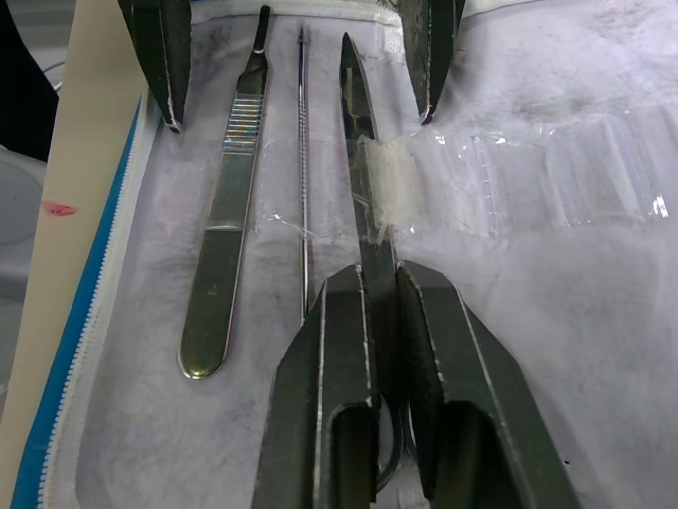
The camera sees the point at 577,337 at a depth of 9 centimeters.
The camera sees the point at 668,442 at a depth of 8 centimeters.
The camera sees the point at 421,357 at a depth of 7 centimeters.
The camera sees the point at 129,303 at a depth of 10 centimeters.
